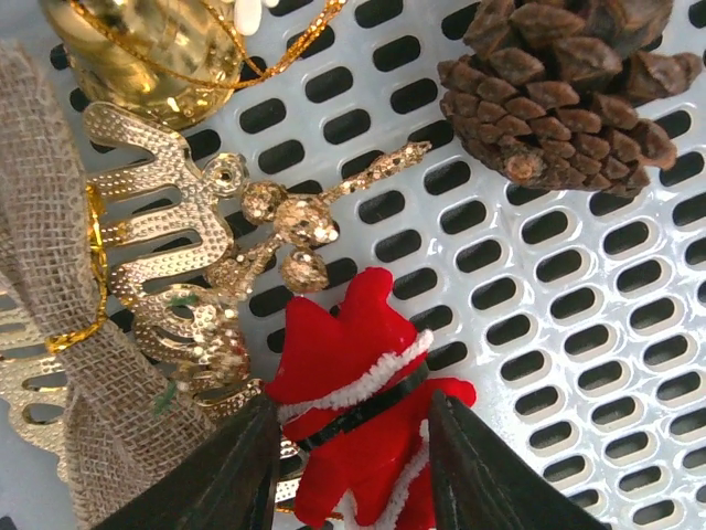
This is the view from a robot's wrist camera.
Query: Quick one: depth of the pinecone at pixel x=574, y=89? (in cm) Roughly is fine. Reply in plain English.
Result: 6 centimeters.
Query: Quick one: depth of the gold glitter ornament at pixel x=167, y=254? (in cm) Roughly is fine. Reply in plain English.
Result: Looks like 9 centimeters.
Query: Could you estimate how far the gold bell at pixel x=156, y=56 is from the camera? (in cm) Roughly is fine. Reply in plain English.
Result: Depth: 8 centimeters.
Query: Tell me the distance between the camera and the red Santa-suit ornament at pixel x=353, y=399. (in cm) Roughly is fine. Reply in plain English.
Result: The red Santa-suit ornament at pixel x=353, y=399 sits about 8 centimeters away.
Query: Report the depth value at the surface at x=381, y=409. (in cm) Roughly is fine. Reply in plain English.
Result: Around 9 centimeters.
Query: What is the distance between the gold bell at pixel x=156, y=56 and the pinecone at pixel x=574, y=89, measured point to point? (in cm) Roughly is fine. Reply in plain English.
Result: About 7 centimeters apart.
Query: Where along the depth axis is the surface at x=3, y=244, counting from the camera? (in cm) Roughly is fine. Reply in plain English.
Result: That's 8 centimeters.
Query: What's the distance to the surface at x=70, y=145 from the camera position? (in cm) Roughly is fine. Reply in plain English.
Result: Roughly 8 centimeters.
